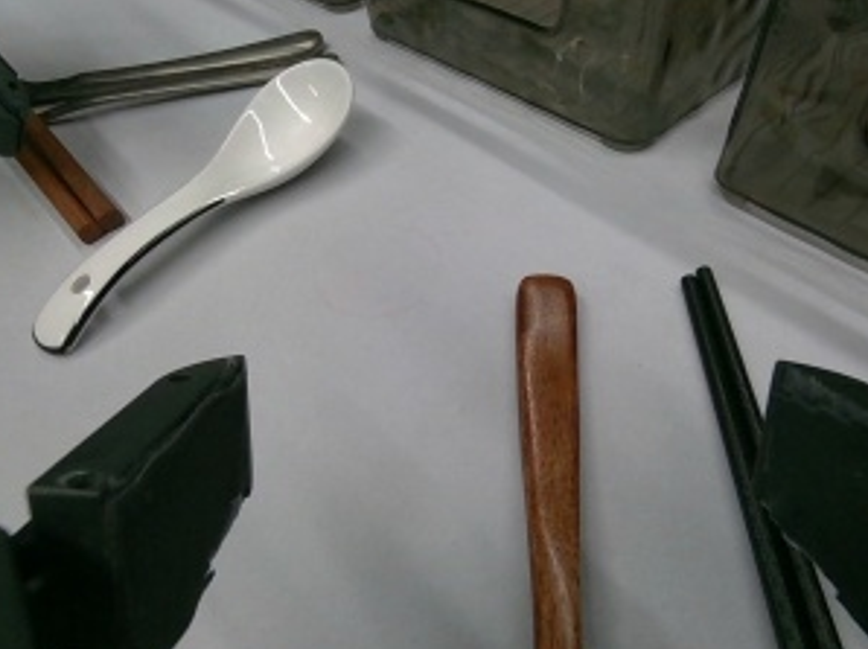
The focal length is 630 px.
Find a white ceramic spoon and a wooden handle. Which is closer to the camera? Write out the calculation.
White ceramic spoon: at (292, 120), depth ≈ 21.8 cm
Wooden handle: at (546, 295), depth ≈ 16.7 cm
Depths: 16.7 < 21.8
Closer to the camera: wooden handle
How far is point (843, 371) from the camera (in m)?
0.15
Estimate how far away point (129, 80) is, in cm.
26.7
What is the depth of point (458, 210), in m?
0.20
